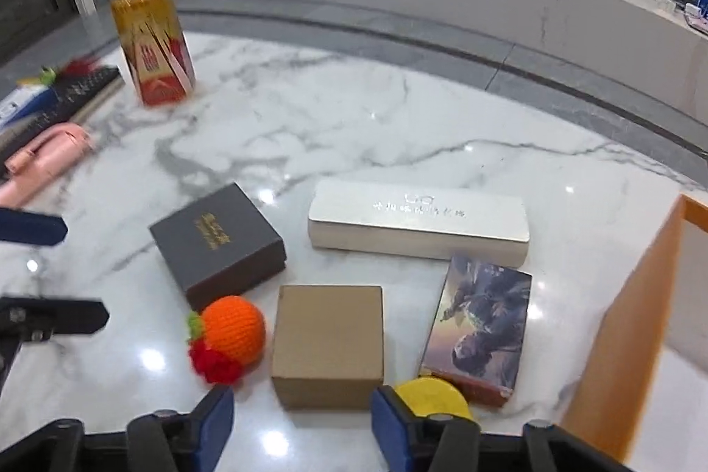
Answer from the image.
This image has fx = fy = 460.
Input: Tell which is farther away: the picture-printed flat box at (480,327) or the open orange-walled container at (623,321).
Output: The picture-printed flat box
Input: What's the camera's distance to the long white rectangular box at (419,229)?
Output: 29.2 cm
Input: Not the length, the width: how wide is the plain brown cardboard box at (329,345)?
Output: 5.7 cm
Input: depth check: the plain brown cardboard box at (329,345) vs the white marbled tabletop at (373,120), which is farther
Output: The white marbled tabletop
